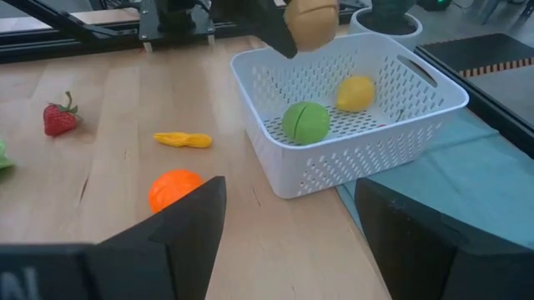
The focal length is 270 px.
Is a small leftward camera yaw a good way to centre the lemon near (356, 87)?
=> no
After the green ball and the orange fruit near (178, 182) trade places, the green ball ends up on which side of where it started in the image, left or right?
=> left
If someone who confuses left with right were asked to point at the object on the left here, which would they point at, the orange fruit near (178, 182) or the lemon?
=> the lemon
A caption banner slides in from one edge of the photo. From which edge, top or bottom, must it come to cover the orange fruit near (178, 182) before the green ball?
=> bottom
